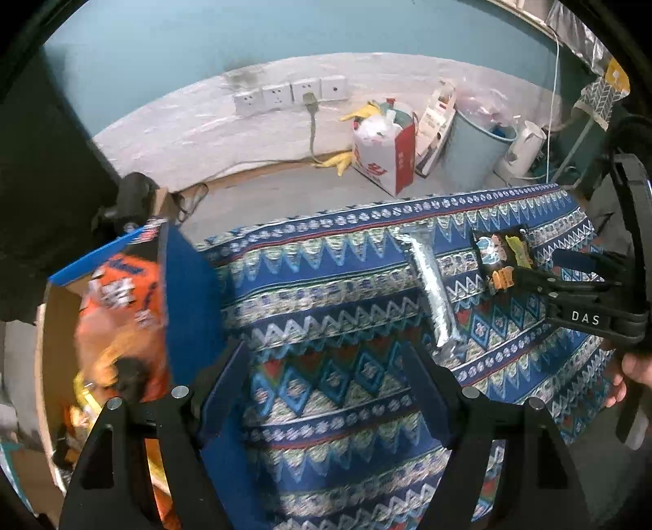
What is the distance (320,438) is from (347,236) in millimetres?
212

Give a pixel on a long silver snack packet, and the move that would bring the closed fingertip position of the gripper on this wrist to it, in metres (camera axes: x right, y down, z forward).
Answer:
[433,292], offset (0.112, -0.017, 0.109)

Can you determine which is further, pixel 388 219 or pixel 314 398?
pixel 388 219

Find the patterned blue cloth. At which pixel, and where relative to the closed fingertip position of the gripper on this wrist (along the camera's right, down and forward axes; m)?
(346, 326), offset (0.023, 0.017, 0.114)

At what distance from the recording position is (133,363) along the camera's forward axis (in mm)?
87

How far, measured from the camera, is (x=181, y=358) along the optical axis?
144 millimetres

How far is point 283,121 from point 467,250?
0.67 m

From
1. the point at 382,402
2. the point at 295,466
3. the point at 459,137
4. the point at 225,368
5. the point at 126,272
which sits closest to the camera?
the point at 225,368

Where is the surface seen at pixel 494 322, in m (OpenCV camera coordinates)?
(0.208, 0.059, 0.250)

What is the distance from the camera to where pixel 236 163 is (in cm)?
78.2

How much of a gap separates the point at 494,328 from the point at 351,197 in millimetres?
638

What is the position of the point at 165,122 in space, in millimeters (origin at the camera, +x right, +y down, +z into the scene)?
(-485, -464, 544)

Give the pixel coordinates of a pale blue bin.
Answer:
(473, 150)

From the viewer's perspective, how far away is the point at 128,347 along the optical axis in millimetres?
95

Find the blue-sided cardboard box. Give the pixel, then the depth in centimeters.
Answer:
[192,301], 18.8 centimeters

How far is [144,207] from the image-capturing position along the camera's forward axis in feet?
2.08

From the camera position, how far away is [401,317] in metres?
0.25

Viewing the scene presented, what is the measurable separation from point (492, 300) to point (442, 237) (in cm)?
10.3

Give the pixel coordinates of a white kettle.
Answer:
(526,150)

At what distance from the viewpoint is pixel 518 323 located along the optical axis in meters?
0.25

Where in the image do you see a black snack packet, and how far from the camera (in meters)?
(502, 259), 0.252 meters

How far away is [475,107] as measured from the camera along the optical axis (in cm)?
52.1

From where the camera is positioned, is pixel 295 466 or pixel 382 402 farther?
pixel 382 402
